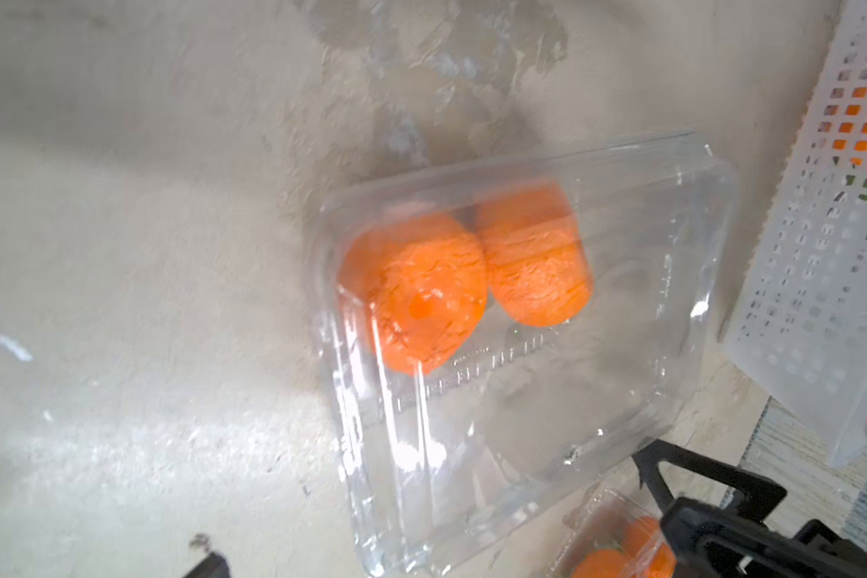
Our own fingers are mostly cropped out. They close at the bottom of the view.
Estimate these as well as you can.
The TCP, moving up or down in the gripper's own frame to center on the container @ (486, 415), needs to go 0.078 m down.
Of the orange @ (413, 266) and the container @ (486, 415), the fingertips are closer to the orange.
